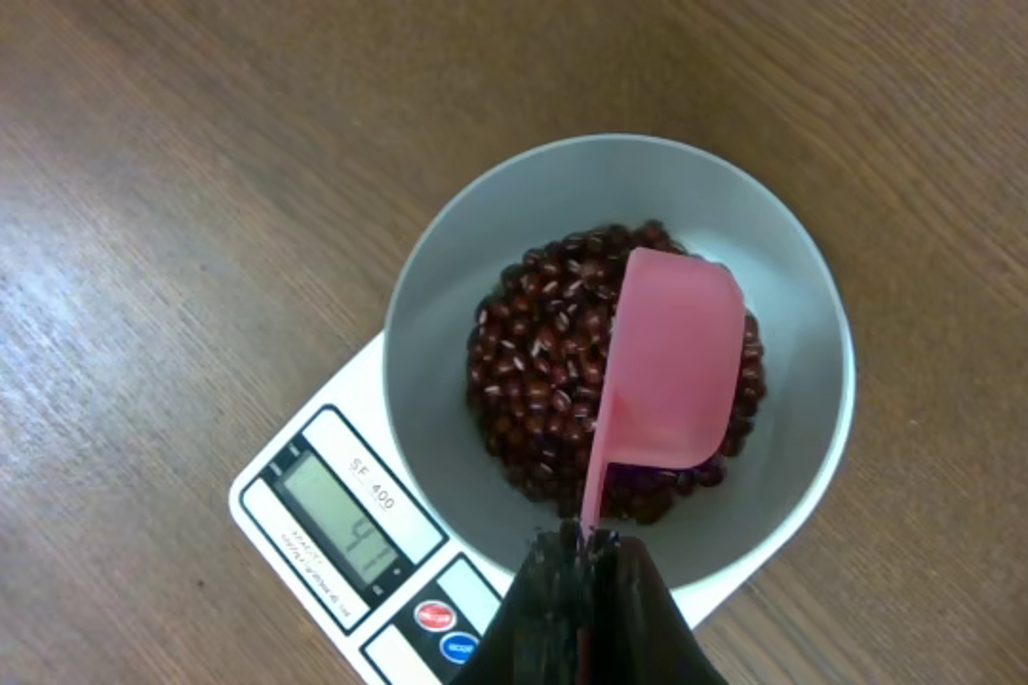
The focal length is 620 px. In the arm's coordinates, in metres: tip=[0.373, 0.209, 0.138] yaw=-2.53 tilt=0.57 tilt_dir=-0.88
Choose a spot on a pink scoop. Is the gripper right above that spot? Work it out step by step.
Pink scoop: at (678, 320)
Where the gripper would land: (616, 497)
Gap right in the image: about 0.013 m
Gap up in the image: about 0.041 m
Image right, in the arm's axes = (cos(yaw), sin(yaw)) = (cos(-2.53), sin(-2.53)) = (-0.819, -0.574)
Image up, in the arm's axes = (-sin(yaw), cos(yaw)) = (0.574, -0.819)
Move = gap right * image right + gap up * image up = 0.013 * (-0.819, -0.574) + 0.041 * (0.574, -0.819) = (0.013, -0.041) m
Goal = tip + move = (0.373, 0.209) + (0.013, -0.041) = (0.386, 0.168) m
Distance to move = sqrt(0.013^2 + (-0.041)^2) = 0.043 m
Lined up (within 0.02 m)? 0.043 >= 0.02, so no
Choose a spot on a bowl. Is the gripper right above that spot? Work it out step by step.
Bowl: at (587, 181)
Where the gripper would land: (616, 497)
Gap right in the image: about -0.009 m
Gap up in the image: about 0.092 m
Image right, in the arm's axes = (cos(yaw), sin(yaw)) = (cos(-2.53), sin(-2.53)) = (-0.819, -0.574)
Image up, in the arm's axes = (-sin(yaw), cos(yaw)) = (0.574, -0.819)
Move = gap right * image right + gap up * image up = -0.009 * (-0.819, -0.574) + 0.092 * (0.574, -0.819) = (0.060, -0.070) m
Goal = tip + move = (0.373, 0.209) + (0.060, -0.070) = (0.433, 0.139) m
Distance to move = sqrt(0.060^2 + (-0.070)^2) = 0.092 m
Lined up (within 0.02 m)? 0.092 >= 0.02, so no
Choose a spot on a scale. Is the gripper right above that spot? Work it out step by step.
Scale: at (400, 590)
Where the gripper would land: (616, 497)
Gap right in the image: about -0.079 m
Gap up in the image: about -0.038 m
Image right, in the arm's axes = (cos(yaw), sin(yaw)) = (cos(-2.53), sin(-2.53)) = (-0.819, -0.574)
Image up, in the arm's axes = (-sin(yaw), cos(yaw)) = (0.574, -0.819)
Move = gap right * image right + gap up * image up = -0.079 * (-0.819, -0.574) + (-0.038) * (0.574, -0.819) = (0.043, 0.076) m
Goal = tip + move = (0.373, 0.209) + (0.043, 0.076) = (0.416, 0.285) m
Distance to move = sqrt(0.043^2 + 0.076^2) = 0.087 m
Lined up (within 0.02 m)? 0.087 >= 0.02, so no
